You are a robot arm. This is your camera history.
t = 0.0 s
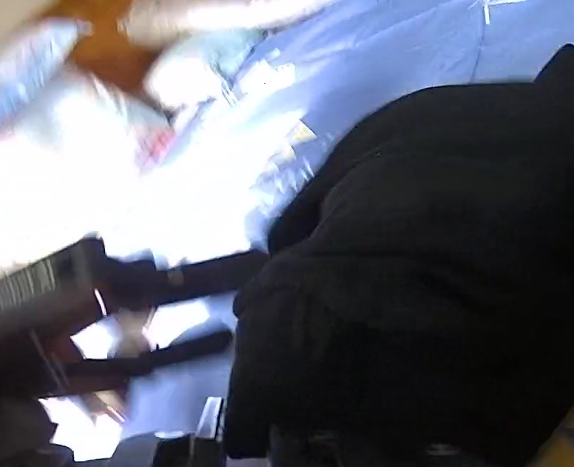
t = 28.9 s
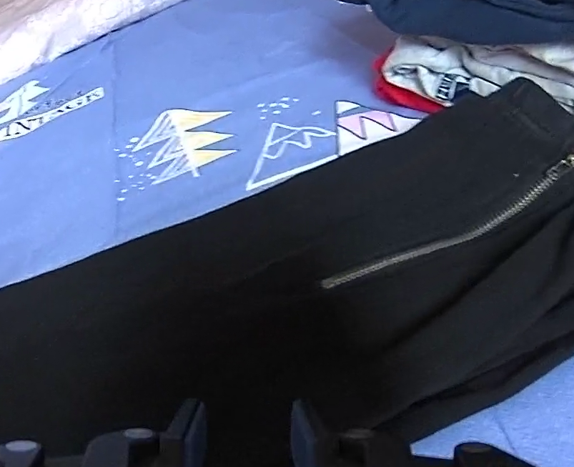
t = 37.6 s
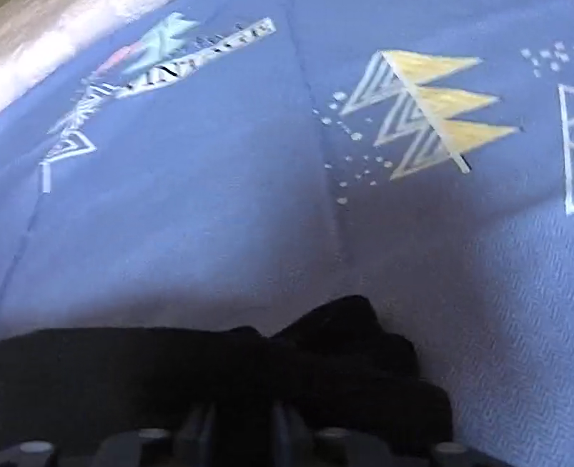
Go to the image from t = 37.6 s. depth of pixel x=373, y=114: 312 mm.
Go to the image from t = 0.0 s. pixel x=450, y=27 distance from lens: 585 mm.
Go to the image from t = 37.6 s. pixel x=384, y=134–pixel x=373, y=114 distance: 22 mm.
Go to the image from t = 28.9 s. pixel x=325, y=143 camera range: 373 mm.
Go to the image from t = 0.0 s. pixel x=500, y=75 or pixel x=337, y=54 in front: Pixel x=500, y=75.
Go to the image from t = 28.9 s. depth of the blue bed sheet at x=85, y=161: 452 mm.
